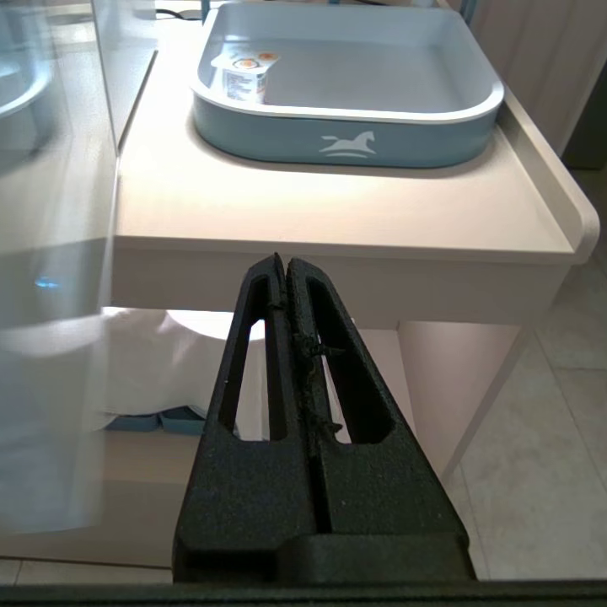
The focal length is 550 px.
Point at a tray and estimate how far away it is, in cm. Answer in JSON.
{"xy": [385, 89], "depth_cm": 69.9}
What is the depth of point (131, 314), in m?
0.76
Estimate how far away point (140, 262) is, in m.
0.51
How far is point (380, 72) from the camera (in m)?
0.73
